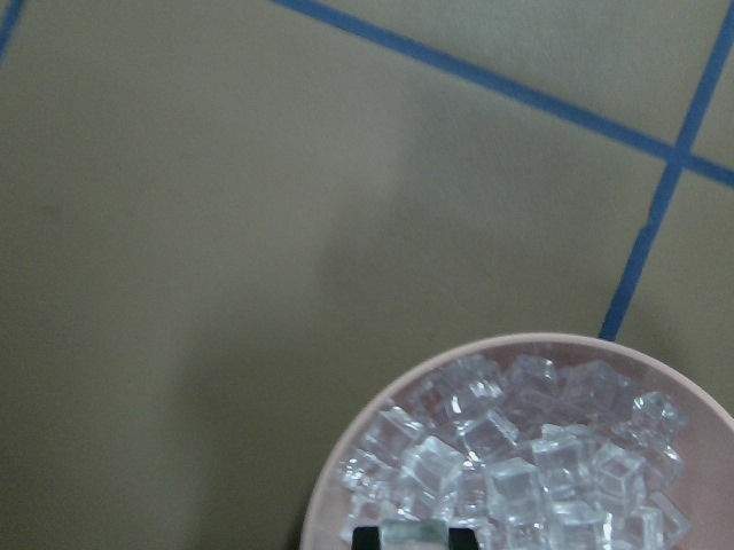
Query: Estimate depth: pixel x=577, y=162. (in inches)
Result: 12.4 in
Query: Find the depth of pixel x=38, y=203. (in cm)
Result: 32.3 cm
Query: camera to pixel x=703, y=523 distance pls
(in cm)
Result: 25.4 cm
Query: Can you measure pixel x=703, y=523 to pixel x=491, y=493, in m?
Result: 0.104 m
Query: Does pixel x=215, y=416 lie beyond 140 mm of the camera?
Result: Yes
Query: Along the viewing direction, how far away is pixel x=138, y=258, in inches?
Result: 12.6 in
